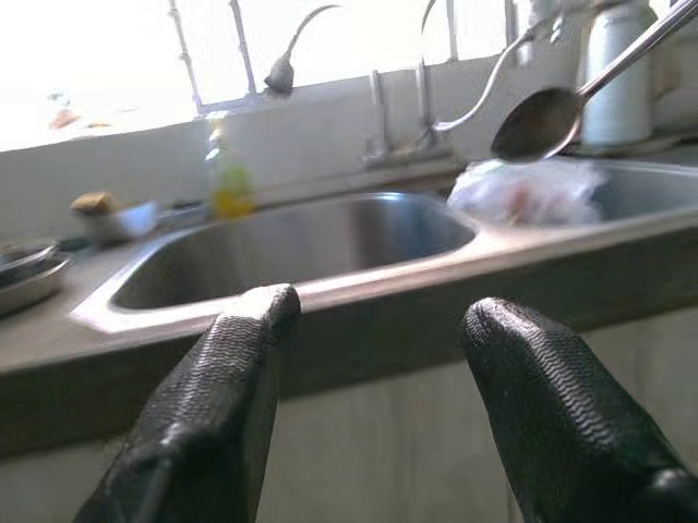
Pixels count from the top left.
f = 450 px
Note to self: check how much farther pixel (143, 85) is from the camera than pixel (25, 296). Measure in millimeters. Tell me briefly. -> Compared with pixel (25, 296), pixel (143, 85) is farther from the lens by 452 millimeters.
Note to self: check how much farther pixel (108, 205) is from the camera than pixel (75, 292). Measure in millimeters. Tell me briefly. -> Compared with pixel (75, 292), pixel (108, 205) is farther from the lens by 213 millimeters.
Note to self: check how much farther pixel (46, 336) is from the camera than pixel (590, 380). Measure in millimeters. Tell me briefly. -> Compared with pixel (590, 380), pixel (46, 336) is farther from the lens by 333 millimeters.
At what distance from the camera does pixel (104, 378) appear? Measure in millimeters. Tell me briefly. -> From where the picture was taken, pixel (104, 378) is about 356 millimeters away.
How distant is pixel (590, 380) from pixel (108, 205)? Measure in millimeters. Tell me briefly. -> In the real scene, pixel (108, 205) and pixel (590, 380) are separated by 802 millimeters, point to point.
